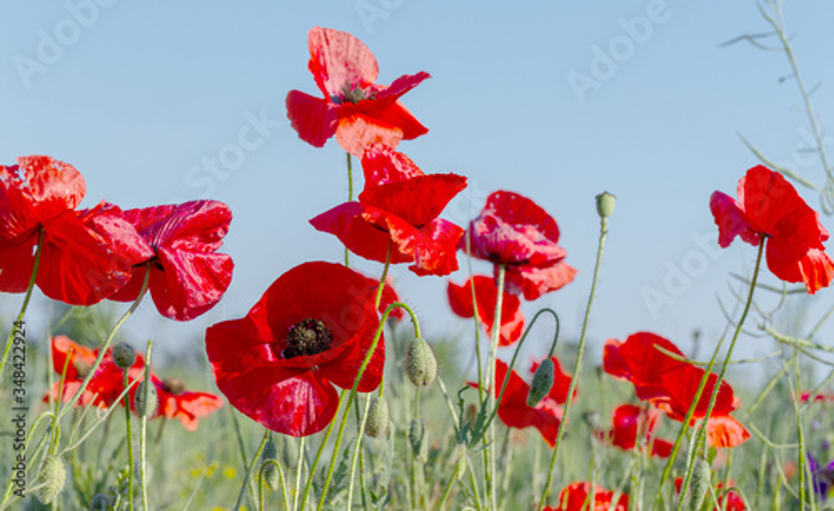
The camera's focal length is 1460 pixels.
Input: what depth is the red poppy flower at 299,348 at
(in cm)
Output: Roughly 57.2 centimeters.
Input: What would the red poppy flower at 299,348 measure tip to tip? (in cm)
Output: Roughly 6.8 centimeters.
